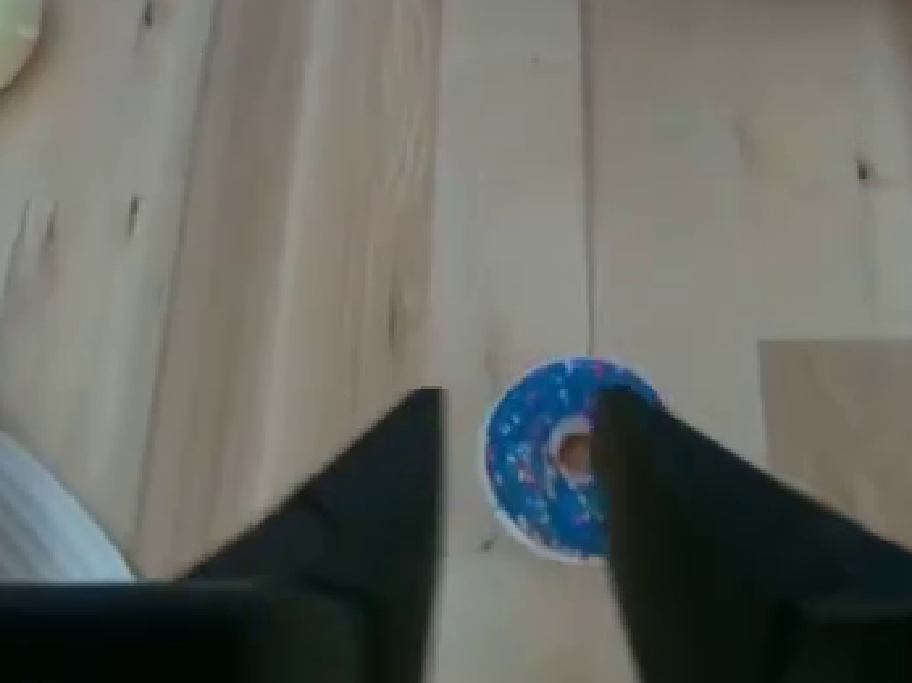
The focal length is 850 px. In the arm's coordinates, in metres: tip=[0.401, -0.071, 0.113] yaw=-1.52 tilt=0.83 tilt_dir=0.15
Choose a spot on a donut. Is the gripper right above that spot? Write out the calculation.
Donut: at (553, 455)
Going straight down, the gripper lands at: (540, 568)
Gap right in the picture ≈ 0.004 m
Gap up in the picture ≈ 0.023 m
Picture right, in the arm's axes = (cos(yaw), sin(yaw)) = (cos(-1.52), sin(-1.52)) = (0.051, -0.999)
Picture up, in the arm's axes = (-sin(yaw), cos(yaw)) = (0.999, 0.051)
Move = gap right * picture right + gap up * picture up = 0.004 * (0.051, -0.999) + 0.023 * (0.999, 0.051) = (0.023, -0.003) m
Target = tip + move = (0.401, -0.071) + (0.023, -0.003) = (0.424, -0.074) m
Length of the move = sqrt(0.023^2 + (-0.003)^2) = 0.023 m
Lined up (within 0.02 m)? 0.023 >= 0.02, so no
